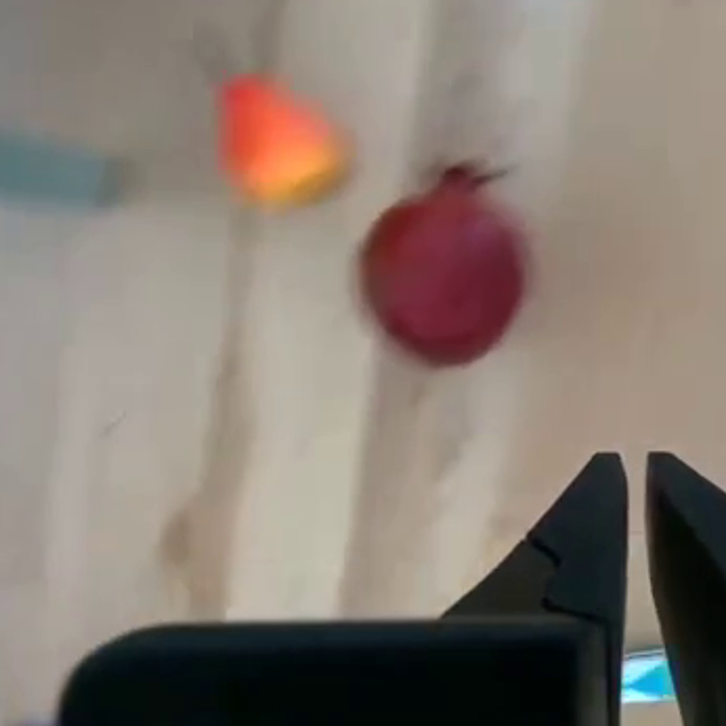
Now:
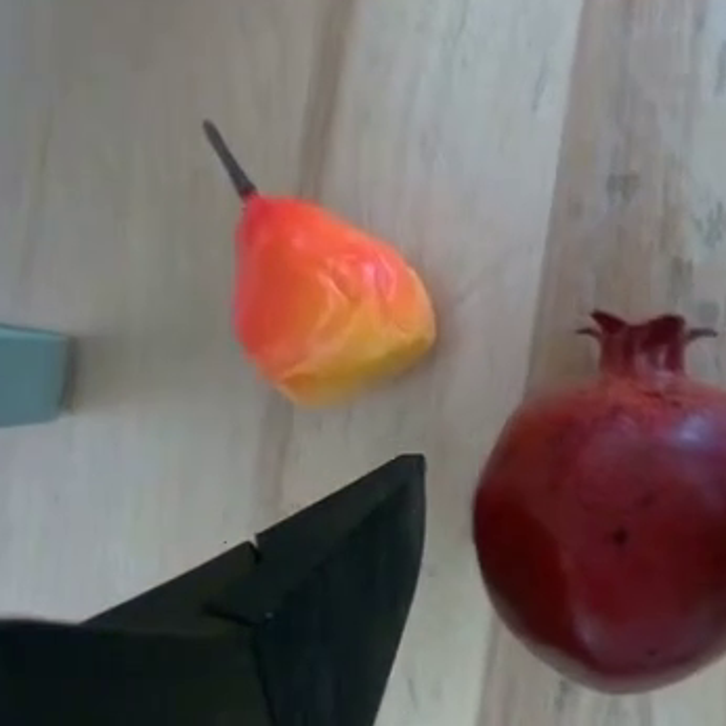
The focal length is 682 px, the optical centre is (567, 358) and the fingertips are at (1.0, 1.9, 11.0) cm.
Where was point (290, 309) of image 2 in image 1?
[254, 146]
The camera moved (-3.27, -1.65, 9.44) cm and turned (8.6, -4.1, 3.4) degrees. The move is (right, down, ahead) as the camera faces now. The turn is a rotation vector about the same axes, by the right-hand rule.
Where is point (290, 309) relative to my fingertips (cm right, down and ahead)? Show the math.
In image 1: (254, 146)
Lens distortion: small
Corrected for the turn = (254, 146) rotated by (-8.6, 4.1, -3.4) degrees = (312, 275)
Shift in y = 275 - 309 = -34 px
Pixels from centre = 275 - 358 = -83 px
Depth = (focal length * move down - pixels from centre * move ahead) / shift = (682 * (-1.65) - (-83) * 9.44) / (-34) = (-1125.3 - (-783.52)) / (-34) = -341.78 / (-34) = 10.1 cm
Right of the camera = (x - centre x) * depth / focal length = (290 - 567) * 10.1 / 682 = -4.1 cm
Down from the camera = (y - centre y) * depth / focal length = (309 - 358) * 10.1 / 682 = -0.7 cm
From the fingertips = (right, down, depth) - fingertips = (-4.1, -0.7, 10.1) - (1.0, 1.9, 11.0) = (-5.1, -2.6, -0.9) cm
Between the fingers? no
